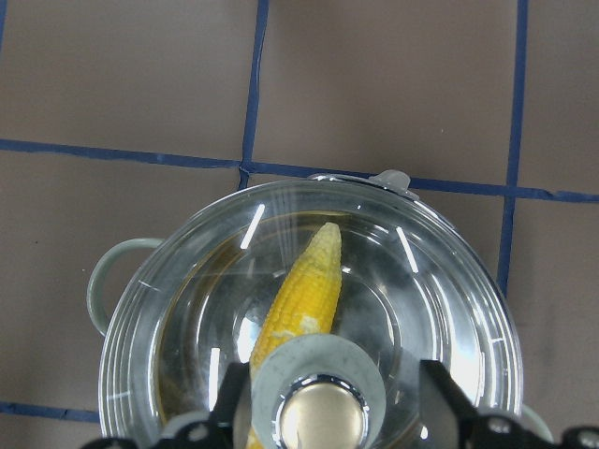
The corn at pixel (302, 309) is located 14 cm from the end effector's fingertips.
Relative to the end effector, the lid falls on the right.
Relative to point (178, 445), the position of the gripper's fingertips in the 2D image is higher.
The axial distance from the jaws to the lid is 18 cm.
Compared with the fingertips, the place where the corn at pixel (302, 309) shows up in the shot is higher.
